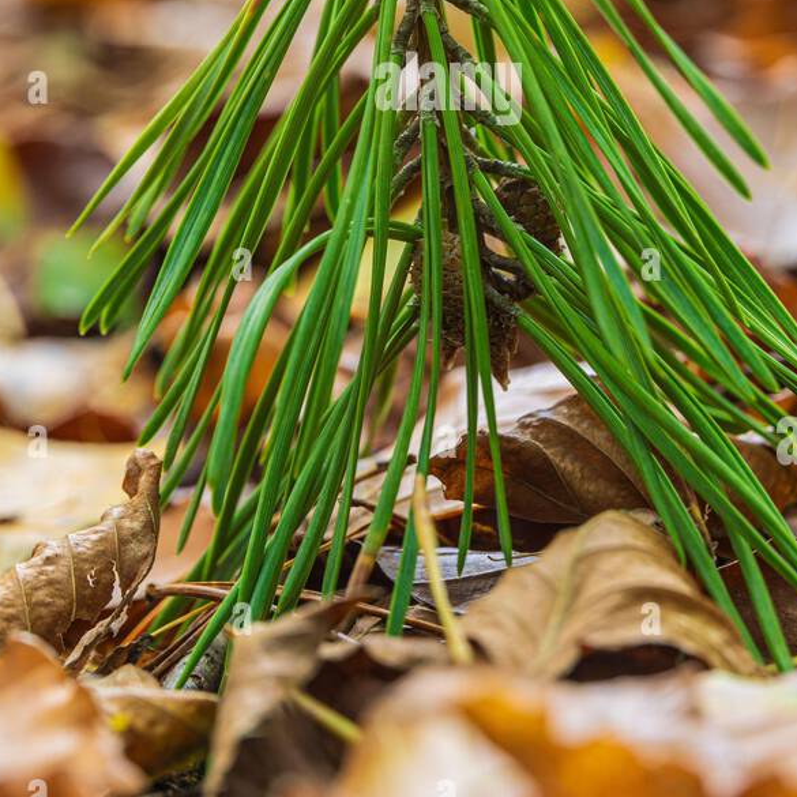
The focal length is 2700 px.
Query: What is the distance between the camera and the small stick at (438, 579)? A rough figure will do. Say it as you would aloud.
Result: four hundred forty-one millimetres
